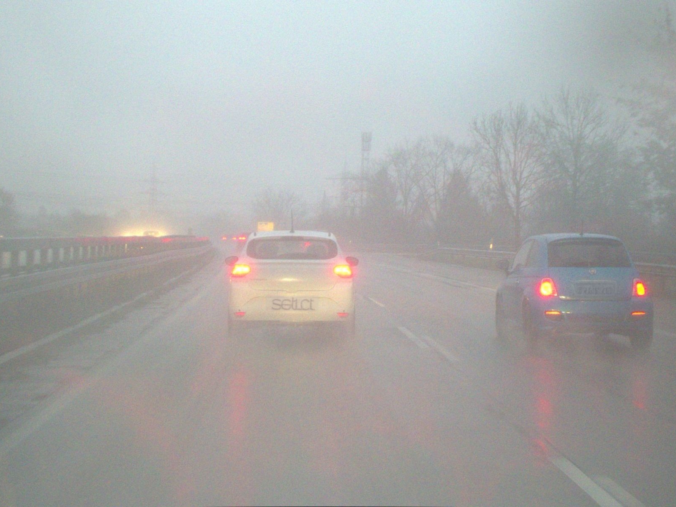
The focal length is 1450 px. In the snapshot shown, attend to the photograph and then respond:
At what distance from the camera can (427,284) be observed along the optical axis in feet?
59.9

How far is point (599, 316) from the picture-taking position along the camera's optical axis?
17.4 meters

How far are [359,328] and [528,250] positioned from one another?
2.37 meters

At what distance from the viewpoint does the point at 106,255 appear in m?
30.9

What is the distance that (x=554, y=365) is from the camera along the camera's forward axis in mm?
17347

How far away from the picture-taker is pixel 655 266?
1742 cm

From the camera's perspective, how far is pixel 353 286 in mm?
18207

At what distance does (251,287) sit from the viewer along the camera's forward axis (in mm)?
18155

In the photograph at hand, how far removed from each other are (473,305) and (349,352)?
176 cm

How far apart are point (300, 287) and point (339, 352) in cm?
94

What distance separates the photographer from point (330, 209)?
1820 cm

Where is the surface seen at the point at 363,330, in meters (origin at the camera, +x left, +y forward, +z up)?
(-0.33, 18.17, -0.95)

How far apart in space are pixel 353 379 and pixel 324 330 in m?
0.72

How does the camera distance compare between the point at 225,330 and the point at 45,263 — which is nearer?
the point at 225,330

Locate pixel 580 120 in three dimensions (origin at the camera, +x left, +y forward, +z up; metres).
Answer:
(-2.92, 17.42, 1.59)

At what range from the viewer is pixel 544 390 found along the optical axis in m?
17.4

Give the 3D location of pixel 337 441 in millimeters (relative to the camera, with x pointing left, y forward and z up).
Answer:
(8, 17887, -2306)

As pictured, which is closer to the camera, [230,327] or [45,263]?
[230,327]

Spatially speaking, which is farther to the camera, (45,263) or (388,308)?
(45,263)

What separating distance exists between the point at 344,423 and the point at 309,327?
4.13ft

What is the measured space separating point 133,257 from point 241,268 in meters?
19.1
